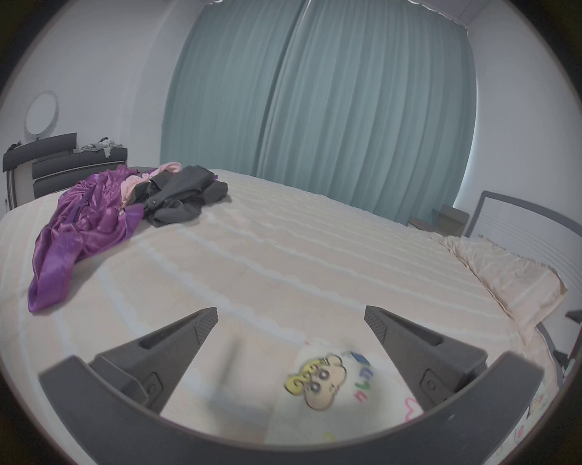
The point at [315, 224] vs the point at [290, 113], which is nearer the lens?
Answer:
point at [315, 224]
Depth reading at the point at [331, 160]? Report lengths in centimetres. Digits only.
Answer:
115.3
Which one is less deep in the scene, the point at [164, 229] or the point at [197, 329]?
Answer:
point at [197, 329]
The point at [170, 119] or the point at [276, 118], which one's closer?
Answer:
point at [276, 118]
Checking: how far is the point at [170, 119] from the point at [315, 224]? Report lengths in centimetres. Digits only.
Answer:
229.9
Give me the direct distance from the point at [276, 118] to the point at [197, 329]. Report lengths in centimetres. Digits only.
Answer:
143.9
